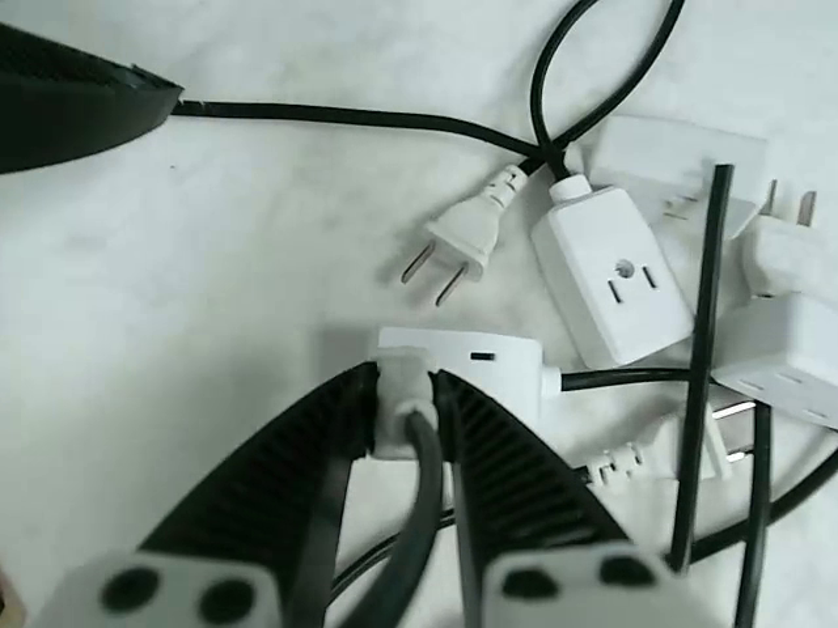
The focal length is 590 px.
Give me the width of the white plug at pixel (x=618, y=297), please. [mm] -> roughly 33 millimeters
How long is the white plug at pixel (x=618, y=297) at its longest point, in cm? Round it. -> Probably 6 centimeters.
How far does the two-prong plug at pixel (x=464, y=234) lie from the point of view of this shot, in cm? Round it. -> It's about 19 centimeters away.
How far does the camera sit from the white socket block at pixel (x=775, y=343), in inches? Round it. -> Close to 6 inches.
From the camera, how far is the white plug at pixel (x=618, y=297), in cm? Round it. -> Approximately 17 centimeters.
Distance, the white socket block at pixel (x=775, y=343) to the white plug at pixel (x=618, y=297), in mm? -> approx 39 millimeters
